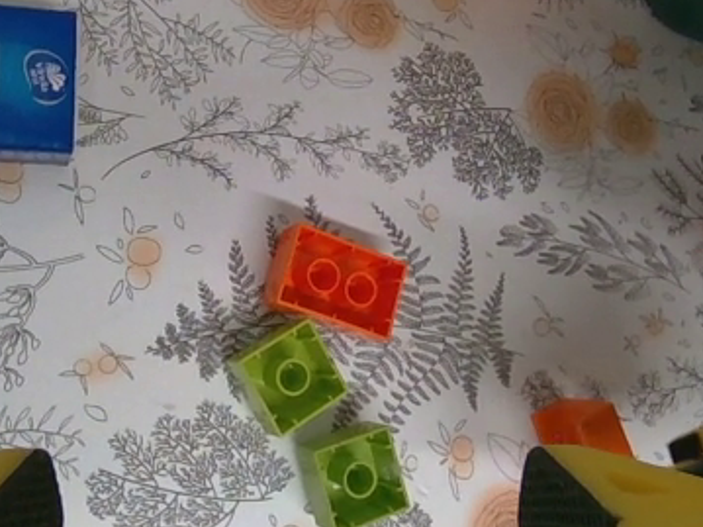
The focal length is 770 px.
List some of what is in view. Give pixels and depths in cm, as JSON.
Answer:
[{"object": "lime brick", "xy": [288, 375], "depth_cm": 28.6}]

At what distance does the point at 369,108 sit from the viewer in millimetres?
330

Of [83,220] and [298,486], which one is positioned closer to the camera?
[83,220]

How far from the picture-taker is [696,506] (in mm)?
77

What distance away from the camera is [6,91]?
0.795ft

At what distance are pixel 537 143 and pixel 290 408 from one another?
0.574ft

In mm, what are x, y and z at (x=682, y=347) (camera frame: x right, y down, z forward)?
(157, 39, 386)

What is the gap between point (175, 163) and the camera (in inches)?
11.50

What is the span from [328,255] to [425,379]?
71 mm

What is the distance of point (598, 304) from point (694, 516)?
0.30 m

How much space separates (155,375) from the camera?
11.07 inches

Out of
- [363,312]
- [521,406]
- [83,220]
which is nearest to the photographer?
[83,220]

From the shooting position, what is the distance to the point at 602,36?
0.39 metres

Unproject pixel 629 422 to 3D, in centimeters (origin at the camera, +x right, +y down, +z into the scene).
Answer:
(12.6, 7.2, 36.8)

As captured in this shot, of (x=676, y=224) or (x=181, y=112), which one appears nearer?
(x=181, y=112)

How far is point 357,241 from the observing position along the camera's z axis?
12.64 inches

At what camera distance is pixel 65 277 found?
0.27 meters

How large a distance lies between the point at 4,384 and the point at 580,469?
0.748 feet
